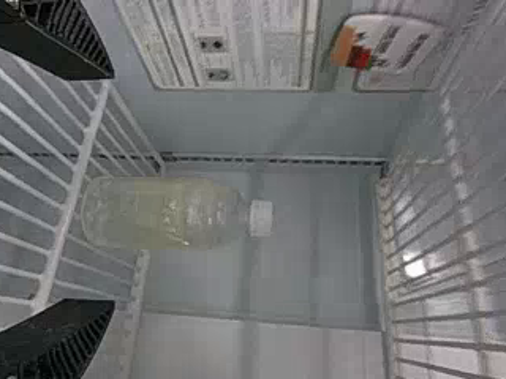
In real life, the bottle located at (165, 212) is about 6.0 inches long.
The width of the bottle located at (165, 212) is 2.2 inches.
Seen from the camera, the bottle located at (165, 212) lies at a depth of 10.4 inches.
